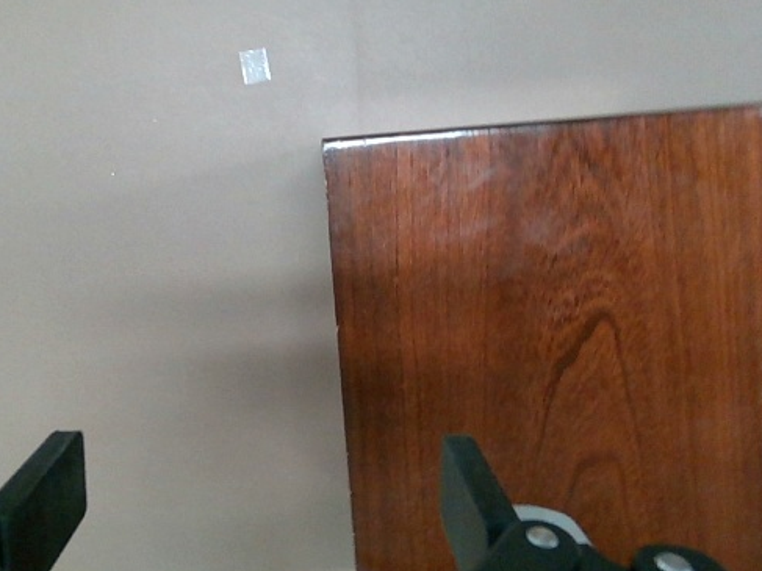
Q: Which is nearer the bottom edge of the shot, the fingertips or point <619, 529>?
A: point <619, 529>
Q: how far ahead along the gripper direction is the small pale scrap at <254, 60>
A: ~0.404 metres
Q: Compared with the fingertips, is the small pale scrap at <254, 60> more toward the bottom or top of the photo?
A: top
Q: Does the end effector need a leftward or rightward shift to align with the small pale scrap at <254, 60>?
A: left
